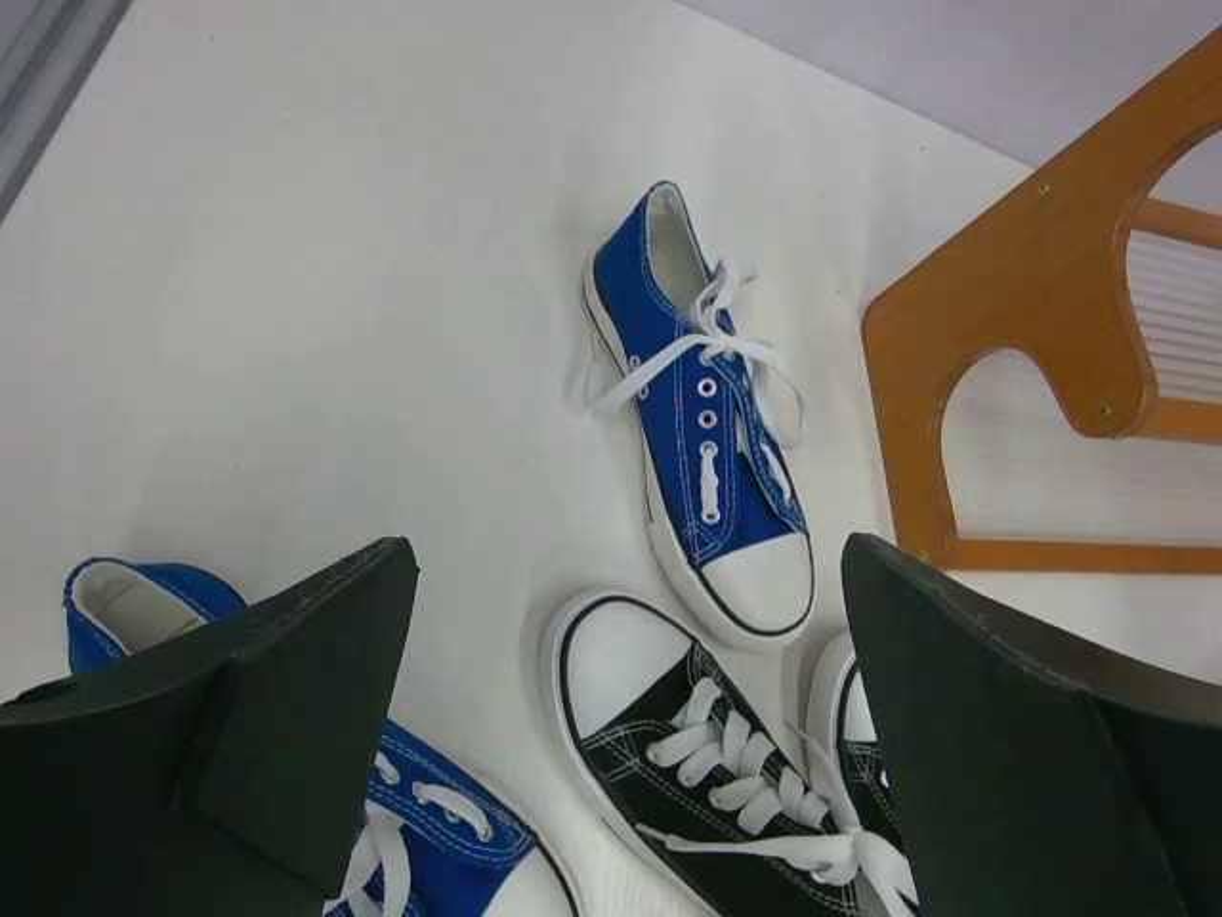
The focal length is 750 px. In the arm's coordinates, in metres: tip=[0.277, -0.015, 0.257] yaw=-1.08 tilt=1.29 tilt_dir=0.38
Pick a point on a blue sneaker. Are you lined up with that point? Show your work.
Blue sneaker: at (728, 524)
Where the gripper would land if lowered vertically: (455, 682)
Offset right in the image ≈ 0.125 m
Offset up in the image ≈ 0.078 m
Image right, in the arm's axes = (cos(yaw), sin(yaw)) = (cos(-1.08), sin(-1.08)) = (0.471, -0.882)
Image up, in the arm's axes = (-sin(yaw), cos(yaw)) = (0.882, 0.471)
Move = offset right × image right + offset up × image up = 0.125 × (0.471, -0.882) + 0.078 × (0.882, 0.471) = (0.128, -0.074) m
New position = tip + move = (0.277, -0.015) + (0.128, -0.074) = (0.405, -0.089) m
Distance to move = √(0.128² + (-0.074)²) = 0.148 m
Lined up (within 0.02 m)? 0.148 ≥ 0.02, so no
